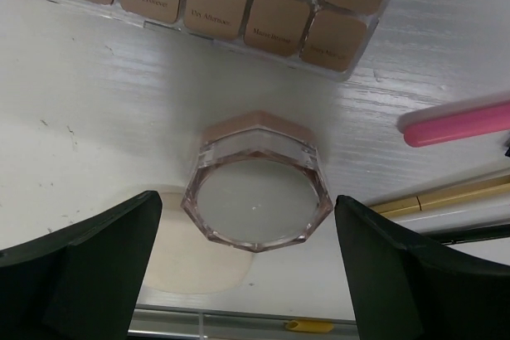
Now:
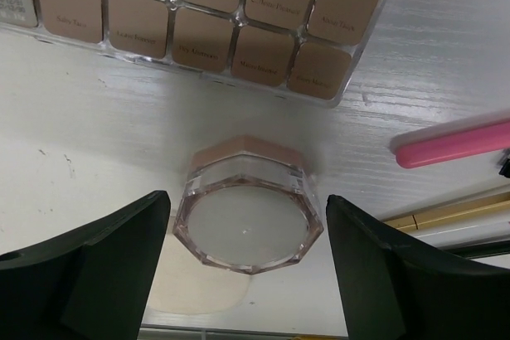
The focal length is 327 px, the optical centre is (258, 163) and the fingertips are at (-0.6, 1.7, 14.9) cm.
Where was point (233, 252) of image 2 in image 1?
[240, 229]
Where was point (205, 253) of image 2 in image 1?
[211, 228]
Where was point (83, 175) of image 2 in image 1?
[86, 148]
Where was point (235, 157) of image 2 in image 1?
[249, 131]
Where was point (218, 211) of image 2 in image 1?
[228, 184]
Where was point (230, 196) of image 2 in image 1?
[243, 169]
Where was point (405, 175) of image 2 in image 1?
[411, 155]
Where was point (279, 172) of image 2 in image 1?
[293, 147]
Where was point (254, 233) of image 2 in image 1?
[263, 209]
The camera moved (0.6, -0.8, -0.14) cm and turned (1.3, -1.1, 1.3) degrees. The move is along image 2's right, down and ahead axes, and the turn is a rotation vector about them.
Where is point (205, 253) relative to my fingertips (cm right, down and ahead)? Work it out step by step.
Same point in image 1: (211, 228)
Lens distortion: small
With the camera's turn undone = (211, 228) rotated by (-1.3, 1.1, -1.3) degrees = (219, 237)
Shift in y = 237 - 253 = -16 px
Pixels from centre = 237 - 163 = 74 px
Depth = (focal length × move down - pixels from centre × move ahead) / shift = (327 × (-0.8) - 74 × (-0.14)) / (-16) = (-261.6 - (-10.36)) / (-16) = -251.24 / (-16) = 15.7 cm
Right of the camera = (x - centre x) × depth / focal length = (205 - 258) × 15.7 / 327 = -2.5 cm
Down from the camera = (y - centre y) × depth / focal length = (253 - 163) × 15.7 / 327 = 4.3 cm
Offset = (right, down, depth) - fingertips = (-2.5, 4.3, 15.7) - (-0.6, 1.7, 14.9) = (-1.9, 2.6, 0.8) cm
Between the fingers? no
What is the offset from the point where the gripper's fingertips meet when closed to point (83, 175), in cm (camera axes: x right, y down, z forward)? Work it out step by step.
Same point in image 1: (86, 148)
Lens distortion: small
With the camera's turn undone = (86, 148) rotated by (-1.3, 1.1, -1.3) degrees = (94, 159)
Shift in y = 159 - 175 = -16 px
Pixels from centre = 159 - 163 = -4 px
Depth = (focal length × move down - pixels from centre × move ahead) / shift = (327 × (-0.8) - (-4) × (-0.14)) / (-16) = (-261.6 - 0.56) / (-16) = -262.16 / (-16) = 16.4 cm
Right of the camera = (x - centre x) × depth / focal length = (83 - 258) × 16.4 / 327 = -8.8 cm
Down from the camera = (y - centre y) × depth / focal length = (175 - 163) × 16.4 / 327 = 0.6 cm
Offset = (right, down, depth) - fingertips = (-8.8, 0.6, 16.4) - (-0.6, 1.7, 14.9) = (-8.2, -1.1, 1.5) cm
Between the fingers? no
